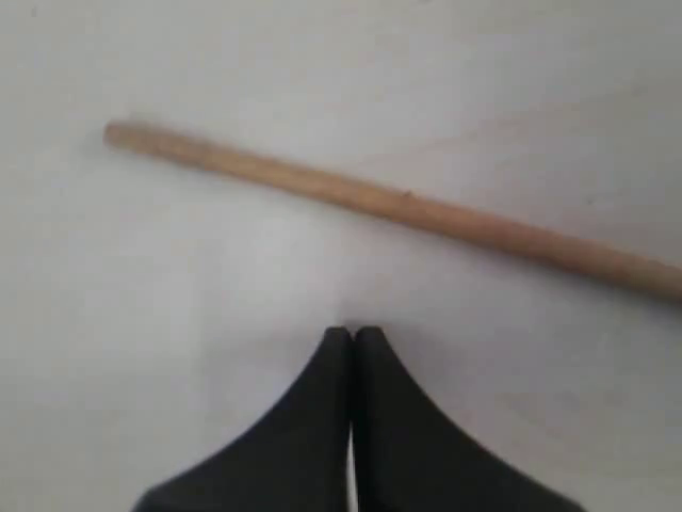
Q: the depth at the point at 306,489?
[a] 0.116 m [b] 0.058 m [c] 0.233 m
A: b
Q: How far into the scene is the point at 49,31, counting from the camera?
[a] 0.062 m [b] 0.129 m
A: b
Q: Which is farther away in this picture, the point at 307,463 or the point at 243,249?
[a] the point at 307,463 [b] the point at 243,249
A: b
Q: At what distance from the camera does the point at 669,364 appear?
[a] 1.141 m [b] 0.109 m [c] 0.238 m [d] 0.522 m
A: b
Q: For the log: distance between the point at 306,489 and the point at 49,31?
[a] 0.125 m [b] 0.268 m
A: a
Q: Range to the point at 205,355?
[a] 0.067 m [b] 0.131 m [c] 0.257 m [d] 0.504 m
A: b
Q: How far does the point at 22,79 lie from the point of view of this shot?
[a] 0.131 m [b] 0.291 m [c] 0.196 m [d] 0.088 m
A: a
